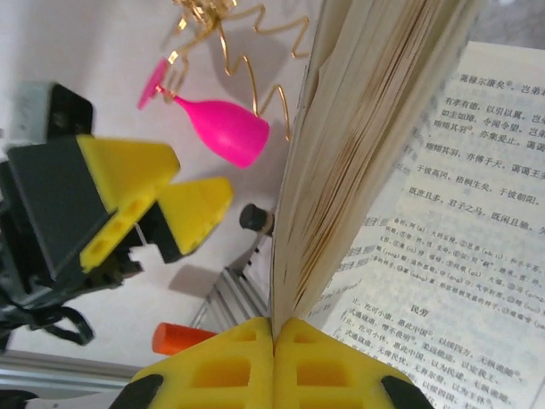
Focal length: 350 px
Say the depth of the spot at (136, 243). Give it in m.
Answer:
0.250 metres.
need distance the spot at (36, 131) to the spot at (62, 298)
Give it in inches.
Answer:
4.0 inches.
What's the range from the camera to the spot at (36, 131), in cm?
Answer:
20.3 centimetres.
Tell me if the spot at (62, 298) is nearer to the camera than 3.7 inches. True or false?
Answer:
False.
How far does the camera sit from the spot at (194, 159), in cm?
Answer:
62.6 centimetres.
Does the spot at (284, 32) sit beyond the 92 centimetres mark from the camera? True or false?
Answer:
False.
